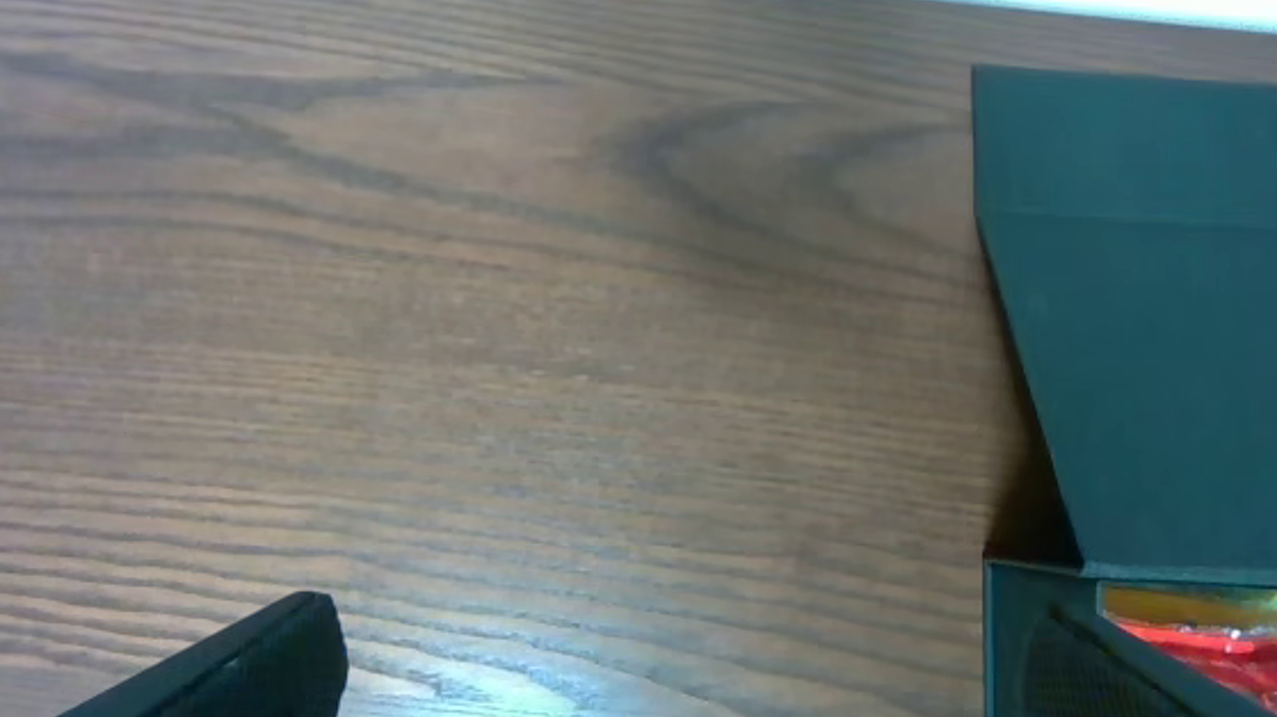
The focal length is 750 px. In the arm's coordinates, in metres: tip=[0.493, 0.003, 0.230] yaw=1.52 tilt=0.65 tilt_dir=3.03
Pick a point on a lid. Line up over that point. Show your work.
Lid: at (1198, 272)
Spot straight below the gripper: (650, 554)
Gap right in the image ≈ 0.253 m
Gap up in the image ≈ 0.130 m
Image right, in the arm's axes = (cos(yaw), sin(yaw)) = (cos(1.52), sin(1.52)) = (0.051, 0.999)
Image up, in the arm's axes = (-sin(yaw), cos(yaw)) = (-0.999, 0.051)
Move = gap right * image right + gap up * image up = 0.253 * (0.051, 0.999) + 0.130 * (-0.999, 0.051) = (-0.117, 0.259) m
Target = tip + move = (0.493, 0.003) + (-0.117, 0.259) = (0.376, 0.262) m
Length of the move = sqrt((-0.117)^2 + 0.259^2) = 0.284 m
Lined up before the move (within 0.02 m)? 0.284 >= 0.02, so no
